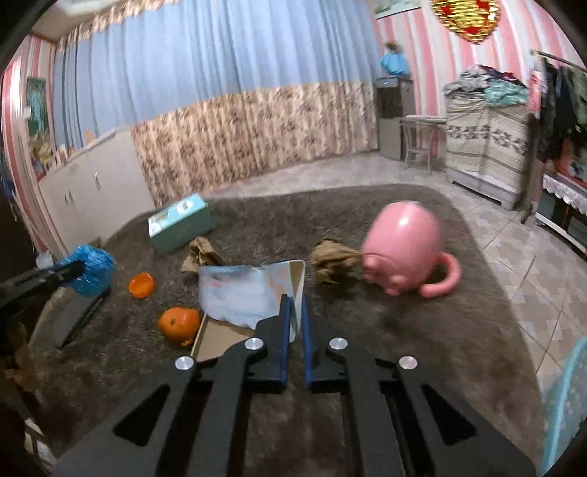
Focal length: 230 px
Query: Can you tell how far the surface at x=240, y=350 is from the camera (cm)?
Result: Around 7.1 centimetres
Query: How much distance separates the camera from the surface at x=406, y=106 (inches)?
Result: Around 78.8 inches
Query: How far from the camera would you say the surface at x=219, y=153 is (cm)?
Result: Around 211.6 centimetres
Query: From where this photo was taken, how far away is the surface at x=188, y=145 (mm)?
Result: Around 1948 millimetres
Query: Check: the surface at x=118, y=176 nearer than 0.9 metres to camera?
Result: No
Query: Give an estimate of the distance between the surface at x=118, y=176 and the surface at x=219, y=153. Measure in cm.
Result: Around 106.3 centimetres
